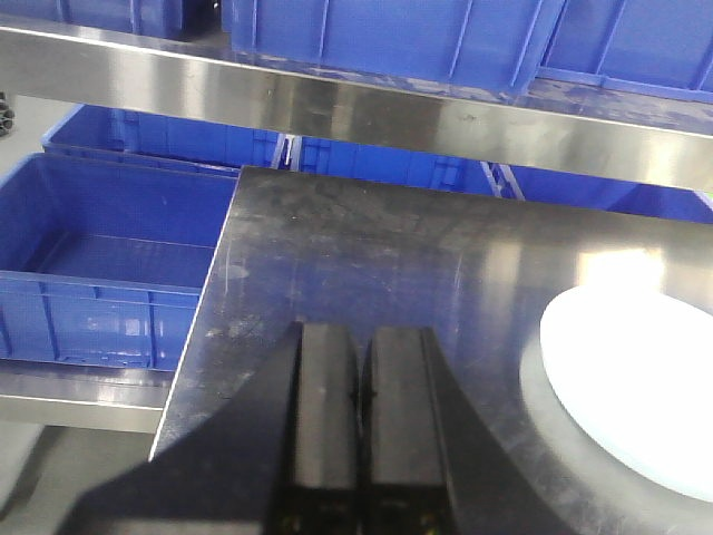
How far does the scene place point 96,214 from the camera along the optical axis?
1.075 meters

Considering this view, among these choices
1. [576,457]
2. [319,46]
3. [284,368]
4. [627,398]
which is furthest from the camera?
[319,46]

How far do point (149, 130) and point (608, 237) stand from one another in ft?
3.462

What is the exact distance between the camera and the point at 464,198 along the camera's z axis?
574 mm

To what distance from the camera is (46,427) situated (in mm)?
1200

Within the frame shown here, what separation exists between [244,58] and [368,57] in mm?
126

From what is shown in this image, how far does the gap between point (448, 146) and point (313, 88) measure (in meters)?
0.142

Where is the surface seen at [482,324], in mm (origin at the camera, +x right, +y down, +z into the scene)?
(104, 61, 419)

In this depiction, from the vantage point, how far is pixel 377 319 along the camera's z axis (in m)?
0.406

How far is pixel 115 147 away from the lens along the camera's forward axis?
1297 mm

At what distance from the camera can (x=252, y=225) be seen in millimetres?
478

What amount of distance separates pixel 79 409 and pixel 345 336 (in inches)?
31.74

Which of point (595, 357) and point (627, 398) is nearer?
point (627, 398)

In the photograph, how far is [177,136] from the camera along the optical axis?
4.122ft

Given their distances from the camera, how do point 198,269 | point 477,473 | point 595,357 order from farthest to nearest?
point 198,269 → point 595,357 → point 477,473

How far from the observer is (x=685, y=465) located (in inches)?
13.25

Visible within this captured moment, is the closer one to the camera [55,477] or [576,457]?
[576,457]

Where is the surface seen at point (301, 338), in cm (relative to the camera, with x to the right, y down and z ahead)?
(-0.9, 1.8, 10.8)

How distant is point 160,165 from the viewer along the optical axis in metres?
1.036

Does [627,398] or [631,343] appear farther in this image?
[631,343]

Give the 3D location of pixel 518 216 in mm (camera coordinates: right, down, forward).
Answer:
(176, -29, 561)

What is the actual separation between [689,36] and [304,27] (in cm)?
44.9

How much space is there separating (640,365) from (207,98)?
0.421m
